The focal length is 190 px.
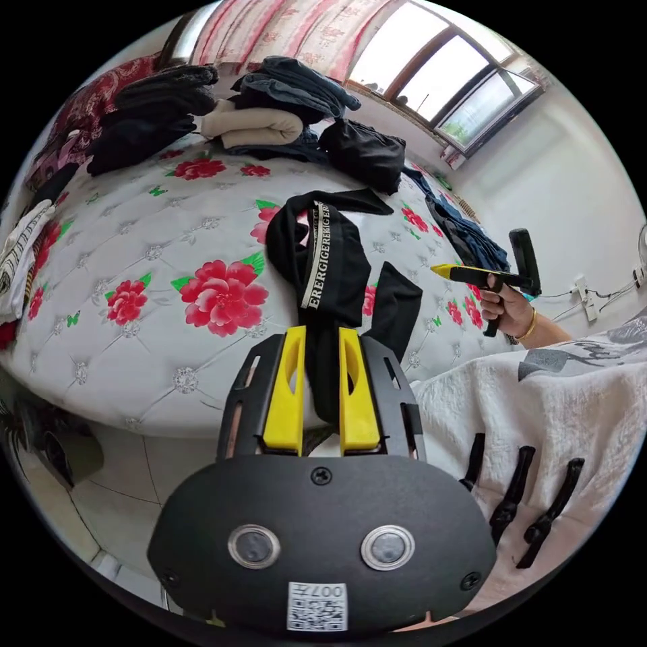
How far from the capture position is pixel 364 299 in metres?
0.344

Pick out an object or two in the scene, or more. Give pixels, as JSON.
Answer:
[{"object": "bed", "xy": [121, 255]}, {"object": "window", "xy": [444, 81]}]

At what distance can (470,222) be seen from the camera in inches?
32.17

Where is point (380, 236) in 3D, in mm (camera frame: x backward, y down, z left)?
(-448, -237, -145)

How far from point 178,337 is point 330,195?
44.7cm

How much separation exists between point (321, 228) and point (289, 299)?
16.6 centimetres

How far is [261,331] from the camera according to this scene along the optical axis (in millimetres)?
251

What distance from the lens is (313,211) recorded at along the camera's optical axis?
14.06 inches

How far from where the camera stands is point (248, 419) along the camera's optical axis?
66 millimetres

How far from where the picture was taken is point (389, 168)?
0.466 m

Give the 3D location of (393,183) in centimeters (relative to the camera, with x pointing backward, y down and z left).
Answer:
(-50.2, -48.1, -22.9)

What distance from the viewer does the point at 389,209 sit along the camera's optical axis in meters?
0.544

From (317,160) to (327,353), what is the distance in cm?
63.9

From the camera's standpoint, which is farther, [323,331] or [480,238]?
[480,238]

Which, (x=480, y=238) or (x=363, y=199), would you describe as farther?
(x=480, y=238)

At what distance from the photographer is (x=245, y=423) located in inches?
2.54

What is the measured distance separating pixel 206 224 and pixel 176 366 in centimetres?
25.1

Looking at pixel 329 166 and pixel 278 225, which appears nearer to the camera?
pixel 278 225
